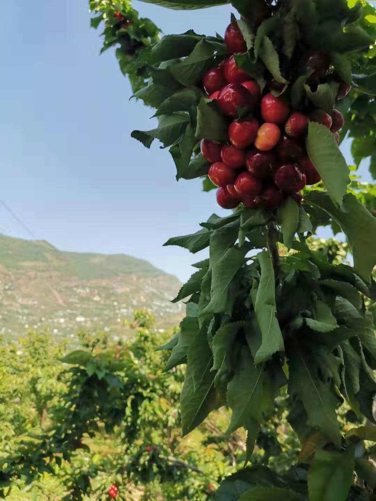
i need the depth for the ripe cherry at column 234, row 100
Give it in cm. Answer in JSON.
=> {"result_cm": 36.0}
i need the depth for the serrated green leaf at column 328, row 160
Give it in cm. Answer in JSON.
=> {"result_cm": 32.7}
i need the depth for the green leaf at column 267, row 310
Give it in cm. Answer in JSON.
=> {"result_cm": 34.7}
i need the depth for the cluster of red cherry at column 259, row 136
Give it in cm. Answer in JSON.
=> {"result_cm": 36.3}
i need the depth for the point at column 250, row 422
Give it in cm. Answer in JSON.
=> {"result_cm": 35.8}
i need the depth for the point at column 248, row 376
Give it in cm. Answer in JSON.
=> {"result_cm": 36.9}
